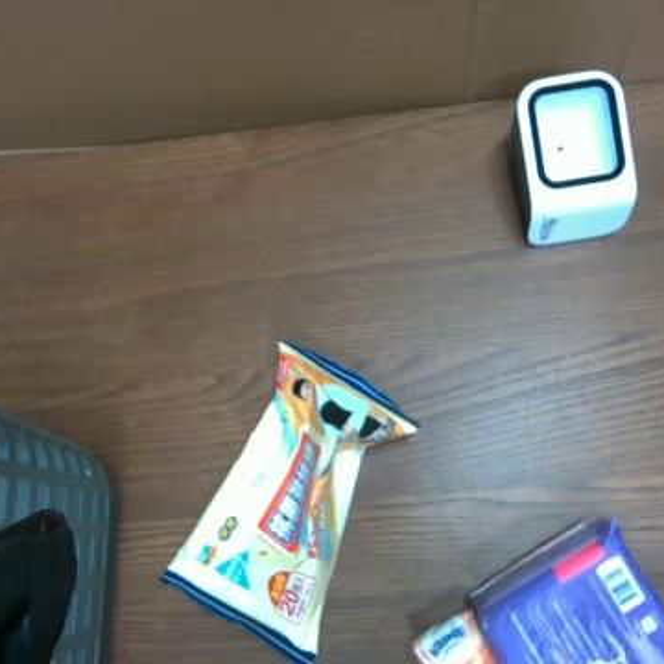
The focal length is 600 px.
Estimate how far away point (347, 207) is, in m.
0.583
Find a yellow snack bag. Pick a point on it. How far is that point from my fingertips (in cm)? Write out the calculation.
Where the fingertips would meet: at (370, 545), depth ≈ 9.5 cm
Yellow snack bag: at (257, 554), depth ≈ 46.4 cm
Ahead = object depth − fingertip depth = 46.4 − 9.5 = 36.9 cm
Right of the fingertips ≈ -9.2 cm
Down from the fingertips ≈ 13.8 cm
Total distance = √(ahead² + right² + down²) = √(36.9² + (-9.2)² + 13.8²) = 40.5 cm
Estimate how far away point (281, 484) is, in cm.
48.3
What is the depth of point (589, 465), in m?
0.494
